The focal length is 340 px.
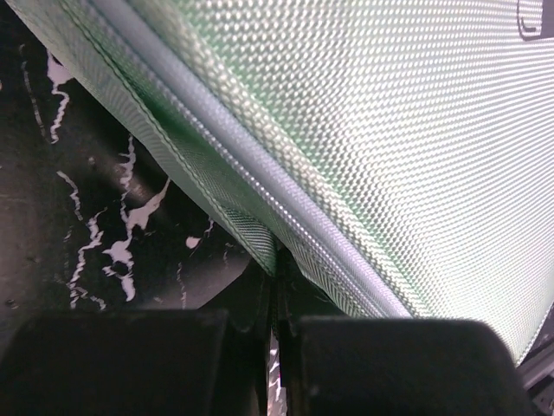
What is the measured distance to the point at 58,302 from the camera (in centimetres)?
13.0

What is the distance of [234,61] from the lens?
67 millimetres

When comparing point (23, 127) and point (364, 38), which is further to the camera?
point (23, 127)

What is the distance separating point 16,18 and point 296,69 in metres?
0.105

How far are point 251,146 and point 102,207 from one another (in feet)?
0.298

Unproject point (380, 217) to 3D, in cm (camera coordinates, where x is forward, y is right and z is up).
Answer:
(8.5, 2.6, -0.1)

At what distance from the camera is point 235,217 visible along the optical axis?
0.316 ft

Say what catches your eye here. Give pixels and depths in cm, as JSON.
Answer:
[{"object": "textured green lid", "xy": [372, 130], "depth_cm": 8.2}]

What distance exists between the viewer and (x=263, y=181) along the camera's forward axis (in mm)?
73

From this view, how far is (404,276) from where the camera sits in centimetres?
9.1

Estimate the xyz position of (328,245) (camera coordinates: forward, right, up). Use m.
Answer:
(0.080, 0.012, -0.008)

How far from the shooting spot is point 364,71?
0.079 metres

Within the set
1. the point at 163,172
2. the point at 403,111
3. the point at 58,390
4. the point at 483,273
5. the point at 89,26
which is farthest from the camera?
the point at 163,172

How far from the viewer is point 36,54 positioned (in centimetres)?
11.5

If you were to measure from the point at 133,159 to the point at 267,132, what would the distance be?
0.287 ft

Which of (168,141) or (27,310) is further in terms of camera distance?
(27,310)

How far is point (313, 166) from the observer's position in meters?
0.076

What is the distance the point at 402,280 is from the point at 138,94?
79 millimetres
